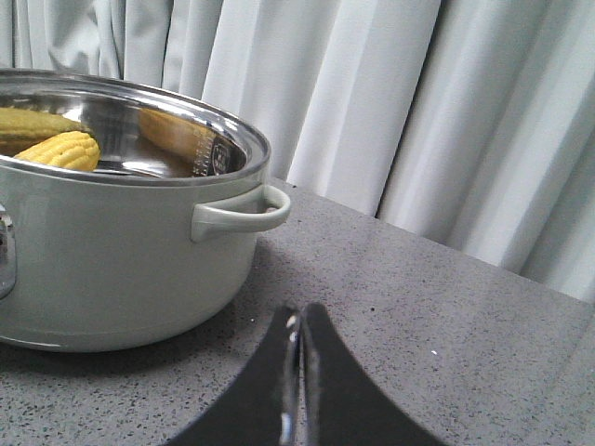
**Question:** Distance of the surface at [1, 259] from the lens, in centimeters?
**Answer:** It's roughly 24.2 centimeters from the lens.

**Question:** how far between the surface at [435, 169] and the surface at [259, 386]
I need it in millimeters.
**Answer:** roughly 564 millimeters

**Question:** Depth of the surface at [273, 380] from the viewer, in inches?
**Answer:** The depth is 3.1 inches.

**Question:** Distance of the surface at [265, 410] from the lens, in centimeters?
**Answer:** It's 7.0 centimeters away.

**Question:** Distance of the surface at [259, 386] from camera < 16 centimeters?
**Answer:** Yes.

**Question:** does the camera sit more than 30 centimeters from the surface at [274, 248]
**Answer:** Yes.

